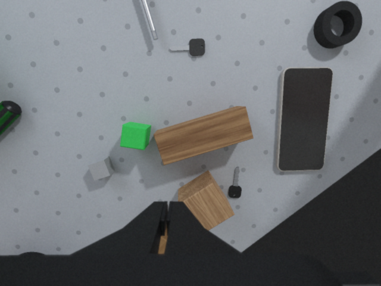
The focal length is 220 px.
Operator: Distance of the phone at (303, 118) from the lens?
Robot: Roughly 0.314 m.
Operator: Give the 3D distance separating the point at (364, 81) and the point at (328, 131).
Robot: Roughly 0.086 m in a straight line.
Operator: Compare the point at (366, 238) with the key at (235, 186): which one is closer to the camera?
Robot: The key at (235, 186), by the look of it.
